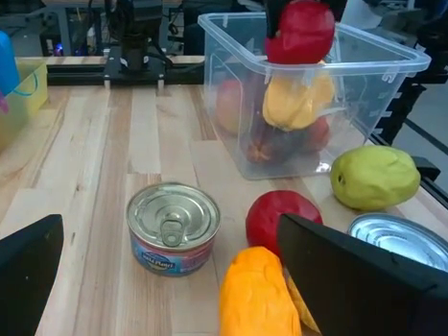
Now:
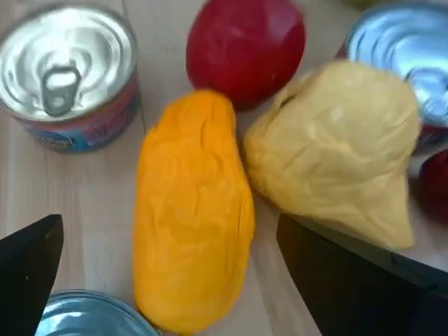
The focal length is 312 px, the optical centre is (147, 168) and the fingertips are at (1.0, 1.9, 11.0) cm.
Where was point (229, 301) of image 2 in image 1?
out of view
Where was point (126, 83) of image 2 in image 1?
[213, 235]
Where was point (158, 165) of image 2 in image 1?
[239, 286]
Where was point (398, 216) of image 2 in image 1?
out of view
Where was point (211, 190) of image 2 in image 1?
[274, 305]
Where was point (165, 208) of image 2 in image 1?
[246, 313]
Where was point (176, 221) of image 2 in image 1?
[254, 322]
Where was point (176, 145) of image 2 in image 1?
[249, 275]
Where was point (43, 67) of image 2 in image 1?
[161, 216]
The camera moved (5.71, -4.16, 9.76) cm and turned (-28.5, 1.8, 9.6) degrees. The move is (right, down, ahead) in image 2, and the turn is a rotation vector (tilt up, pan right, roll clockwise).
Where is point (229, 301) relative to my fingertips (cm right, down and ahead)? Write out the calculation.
Same point in image 1: out of view, so can't triangulate
Depth ≈ 12.1 cm
Right of the camera = (x - centre x) * depth / focal length = (229 - 147) * 12.1 / 312 = 3.2 cm
Down from the camera = (y - centre y) * depth / focal length = (301 - 168) * 12.1 / 312 = 5.2 cm
From the fingertips = (right, down, depth) - fingertips = (3.2, 5.2, 12.1) - (1.0, 1.9, 11.0) = (2.2, 3.3, 1.1) cm
Between the fingers? no
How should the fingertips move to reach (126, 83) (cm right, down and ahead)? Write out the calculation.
Same point in image 1: (213, 235)
Lens distortion: small
With the camera's turn undone = (213, 235) rotated by (28.5, -1.8, -9.6) degrees = (201, 65)
Disparity in x = 201 - 126 = 75 px
Pixels from centre = 201 - 147 = 54 px
Depth = (focal length * move right - pixels from centre * move ahead) / disparity = (312 * 5.71 - 54 * 9.76) / 75 = (1781.52 - 527.04) / 75 = 1254.48 / 75 = 16.7 cm
Right of the camera = (x - centre x) * depth / focal length = (126 - 147) * 16.7 / 312 = -1.1 cm
Down from the camera = (y - centre y) * depth / focal length = (83 - 168) * 16.7 / 312 = -4.5 cm
From the fingertips = (right, down, depth) - fingertips = (-1.1, -4.5, 16.7) - (1.0, 1.9, 11.0) = (-2.1, -6.4, 5.7) cm
Between the fingers? no
